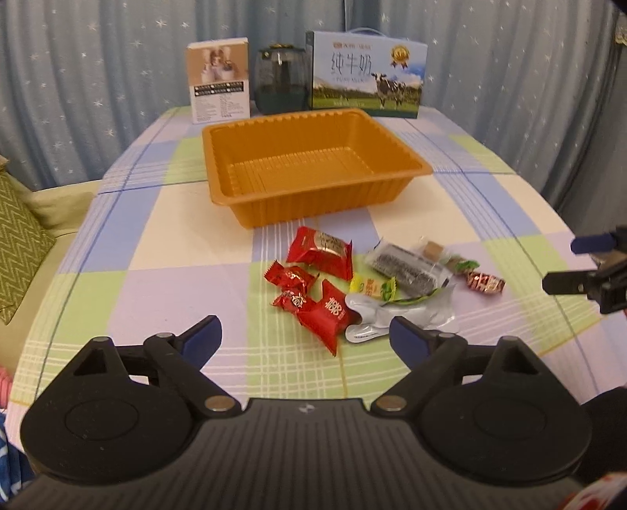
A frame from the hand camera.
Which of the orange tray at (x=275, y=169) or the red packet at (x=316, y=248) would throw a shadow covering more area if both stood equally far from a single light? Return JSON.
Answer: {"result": "the orange tray"}
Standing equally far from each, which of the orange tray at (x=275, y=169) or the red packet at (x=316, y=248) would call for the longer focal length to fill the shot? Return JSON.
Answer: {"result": "the red packet"}
